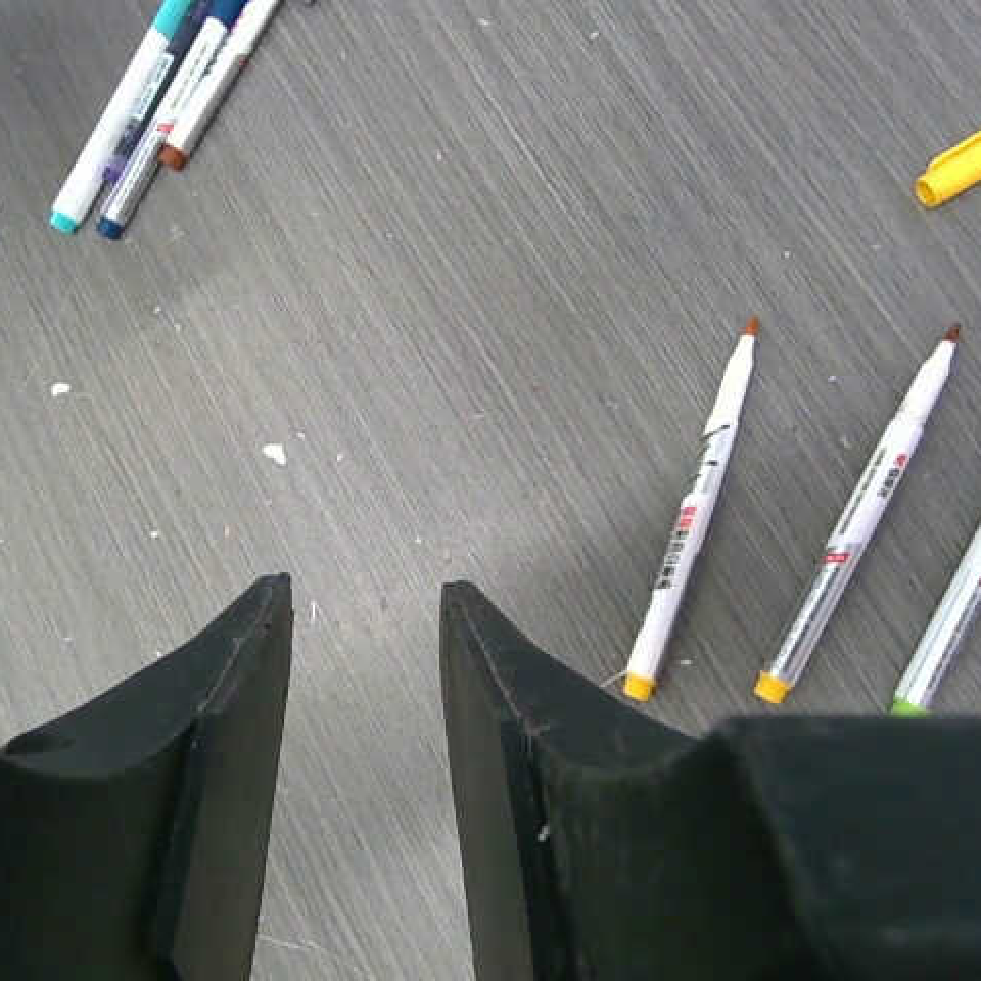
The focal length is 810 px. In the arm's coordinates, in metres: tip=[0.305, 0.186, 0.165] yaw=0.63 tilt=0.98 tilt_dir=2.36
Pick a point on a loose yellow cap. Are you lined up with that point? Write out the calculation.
Loose yellow cap: at (979, 158)
Spot straight below the gripper: (466, 584)
Gap right in the picture ≈ 0.166 m
Gap up in the picture ≈ 0.135 m
Picture right, in the arm's axes = (cos(yaw), sin(yaw)) = (cos(0.63), sin(0.63)) = (0.808, 0.589)
Picture up, in the arm's axes = (-sin(yaw), cos(yaw)) = (-0.589, 0.808)
Move = gap right × picture right + gap up × picture up = 0.166 × (0.808, 0.589) + 0.135 × (-0.589, 0.808) = (0.055, 0.207) m
Goal = tip + move = (0.305, 0.186) + (0.055, 0.207) = (0.360, 0.393) m
Length of the move = √(0.055² + 0.207²) = 0.214 m
Lined up (within 0.02 m)? 0.214 ≥ 0.02, so no
